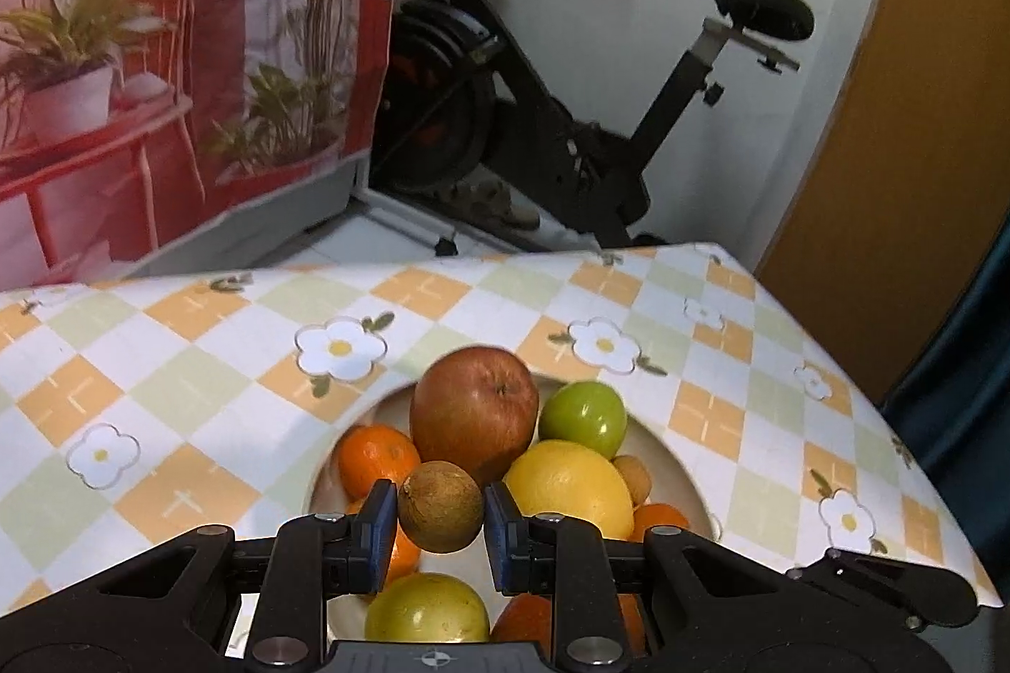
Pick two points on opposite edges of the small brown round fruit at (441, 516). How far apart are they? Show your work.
Real size ≈ 2.6 cm
Edges: (441, 461), (441, 554)
Size in pixels = 554 - 461 = 93 px
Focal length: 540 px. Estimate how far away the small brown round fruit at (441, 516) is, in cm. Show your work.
Depth = focal length * real size / size in pixels = 540 * 2.6 / 93 = 15.1 cm
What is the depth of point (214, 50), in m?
0.69
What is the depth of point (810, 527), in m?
0.27
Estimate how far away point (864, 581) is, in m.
0.16
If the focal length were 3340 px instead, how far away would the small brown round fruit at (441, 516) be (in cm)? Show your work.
Depth = focal length * real size / size in pixels = 3340 * 2.6 / 93 = 93.4 cm
